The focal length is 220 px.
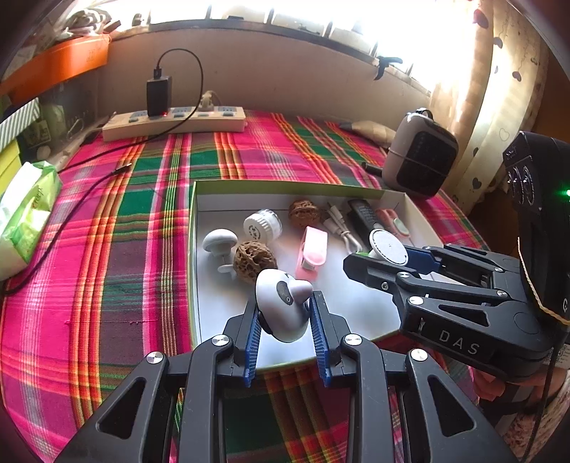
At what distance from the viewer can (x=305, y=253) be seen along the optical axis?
0.510 ft

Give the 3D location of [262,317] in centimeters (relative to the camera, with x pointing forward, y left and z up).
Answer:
(10.1, 1.1, -3.6)

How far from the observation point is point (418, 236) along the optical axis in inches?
8.87

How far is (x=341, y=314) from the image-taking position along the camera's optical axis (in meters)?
0.157

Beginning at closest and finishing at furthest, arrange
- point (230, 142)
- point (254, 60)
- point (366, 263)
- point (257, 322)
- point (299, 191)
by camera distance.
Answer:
point (257, 322) → point (366, 263) → point (299, 191) → point (230, 142) → point (254, 60)

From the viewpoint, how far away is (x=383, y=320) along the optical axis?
0.161 m

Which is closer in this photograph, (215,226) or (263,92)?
(215,226)

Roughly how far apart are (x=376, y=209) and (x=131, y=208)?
0.261 metres

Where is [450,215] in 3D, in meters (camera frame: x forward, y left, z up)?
(0.337, -0.321, 0.052)

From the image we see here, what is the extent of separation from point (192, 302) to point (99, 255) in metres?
0.111

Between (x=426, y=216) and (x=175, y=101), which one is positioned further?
(x=175, y=101)

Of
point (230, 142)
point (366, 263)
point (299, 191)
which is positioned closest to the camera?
point (366, 263)

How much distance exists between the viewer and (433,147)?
24.8 cm

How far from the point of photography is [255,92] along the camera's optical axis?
0.417 m

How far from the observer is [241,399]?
0.345 ft

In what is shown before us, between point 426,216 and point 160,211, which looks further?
point 426,216

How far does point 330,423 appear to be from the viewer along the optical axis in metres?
0.103

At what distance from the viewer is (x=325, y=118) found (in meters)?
0.497

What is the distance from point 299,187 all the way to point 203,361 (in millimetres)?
168

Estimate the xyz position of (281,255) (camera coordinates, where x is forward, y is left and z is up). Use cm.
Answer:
(18.0, 0.3, -1.1)

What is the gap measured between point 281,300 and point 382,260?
0.072m

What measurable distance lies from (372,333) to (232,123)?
0.345 m

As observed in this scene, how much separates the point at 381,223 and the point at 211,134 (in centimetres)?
27.7
